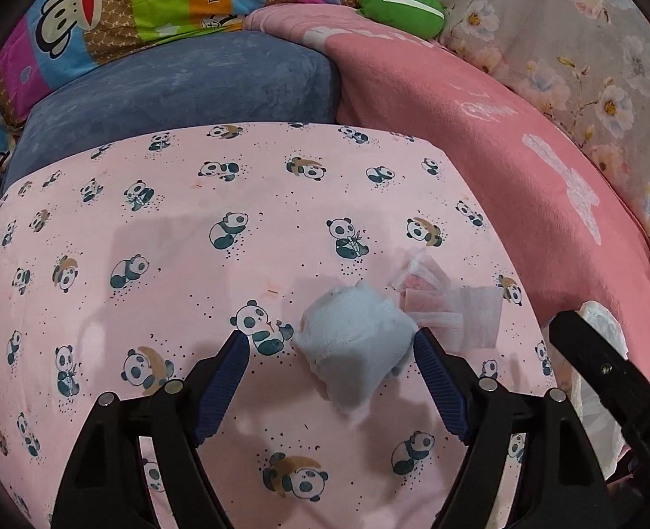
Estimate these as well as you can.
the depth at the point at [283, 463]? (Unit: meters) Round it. 0.11 m
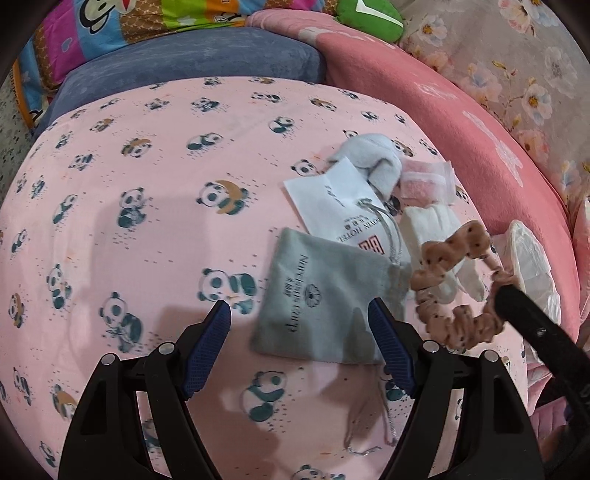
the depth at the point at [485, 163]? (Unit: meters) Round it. 0.31 m
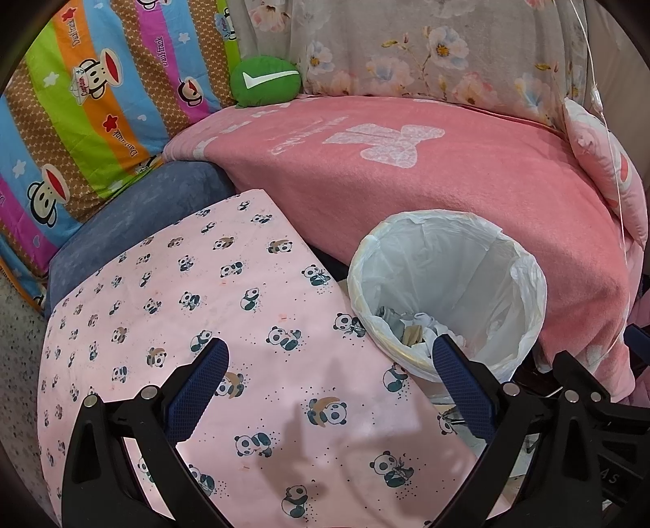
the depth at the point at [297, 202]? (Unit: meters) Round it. 0.53 m
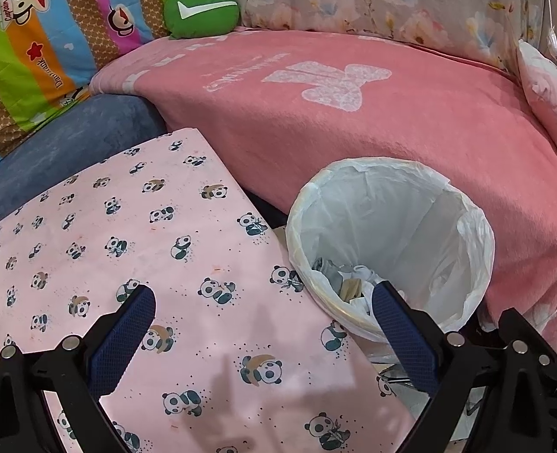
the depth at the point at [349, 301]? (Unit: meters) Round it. 0.41 m
